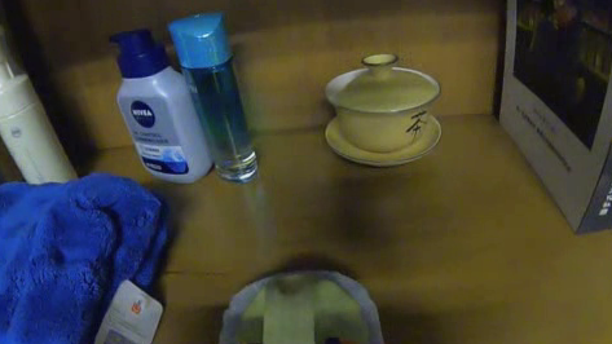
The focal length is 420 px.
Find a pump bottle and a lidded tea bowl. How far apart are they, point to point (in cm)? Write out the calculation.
Pump bottle: pixel (14, 104), depth ≈ 27.7 cm
Lidded tea bowl: pixel (382, 109), depth ≈ 27.0 cm
Difference in the image plane ≈ 27.6 cm
Depth difference = 27.7 - 27.0 = 0.7 cm
Total distance = √(difference in the image plane² + depth difference²) = √(27.6² + 0.7²) = 27.6 cm
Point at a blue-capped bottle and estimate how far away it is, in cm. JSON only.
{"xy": [216, 95], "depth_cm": 27.7}
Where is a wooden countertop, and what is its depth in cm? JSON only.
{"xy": [510, 282], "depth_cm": 20.6}
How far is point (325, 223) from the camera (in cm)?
27.4
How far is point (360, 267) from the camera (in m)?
0.24
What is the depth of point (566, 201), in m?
0.24
